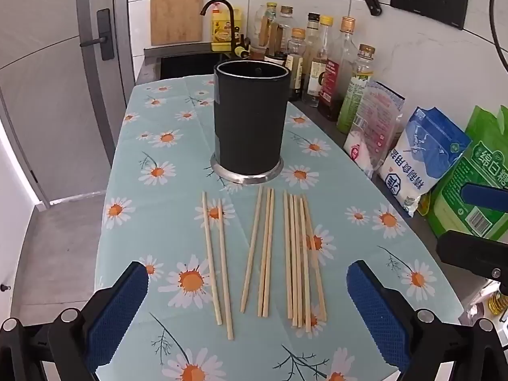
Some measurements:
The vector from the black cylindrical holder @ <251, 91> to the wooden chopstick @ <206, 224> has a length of 6.9 inches.
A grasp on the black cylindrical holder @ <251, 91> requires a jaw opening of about 3.9 inches.
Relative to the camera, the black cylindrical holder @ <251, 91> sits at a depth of 11.3 inches.
